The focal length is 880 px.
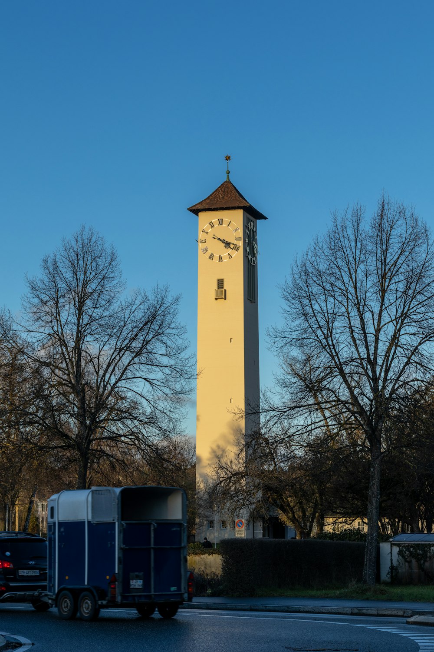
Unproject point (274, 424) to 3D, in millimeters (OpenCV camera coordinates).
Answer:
(1919, 3265, 29328)

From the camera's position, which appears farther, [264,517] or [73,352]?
[264,517]

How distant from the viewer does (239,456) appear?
40.3 meters

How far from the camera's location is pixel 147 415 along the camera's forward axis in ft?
104

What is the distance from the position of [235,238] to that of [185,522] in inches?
2021

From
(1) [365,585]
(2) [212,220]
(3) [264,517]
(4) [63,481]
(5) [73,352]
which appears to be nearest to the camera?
(1) [365,585]

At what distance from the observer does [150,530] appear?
17.8 metres

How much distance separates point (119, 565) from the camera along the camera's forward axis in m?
17.1

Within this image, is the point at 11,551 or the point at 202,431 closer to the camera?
the point at 11,551

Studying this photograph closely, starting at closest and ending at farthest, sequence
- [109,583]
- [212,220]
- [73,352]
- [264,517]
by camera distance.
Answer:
[109,583] < [73,352] < [264,517] < [212,220]

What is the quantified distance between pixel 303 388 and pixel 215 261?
40325 millimetres

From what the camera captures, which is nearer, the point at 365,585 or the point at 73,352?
the point at 365,585

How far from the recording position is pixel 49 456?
31500 mm

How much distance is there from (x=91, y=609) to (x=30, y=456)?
44.2ft

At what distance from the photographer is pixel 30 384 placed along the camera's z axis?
102ft

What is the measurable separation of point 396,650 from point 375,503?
15218 mm

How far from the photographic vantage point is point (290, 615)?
2055cm

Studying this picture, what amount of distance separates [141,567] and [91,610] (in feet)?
4.24

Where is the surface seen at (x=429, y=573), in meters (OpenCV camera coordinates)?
(7.13, 8.28, 29.48)

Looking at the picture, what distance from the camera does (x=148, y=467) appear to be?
32.4 meters

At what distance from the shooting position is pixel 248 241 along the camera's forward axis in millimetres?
69312

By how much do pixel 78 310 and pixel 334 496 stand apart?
52.4ft

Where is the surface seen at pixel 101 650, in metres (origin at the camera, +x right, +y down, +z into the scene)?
(-1.70, 4.76, 12.95)
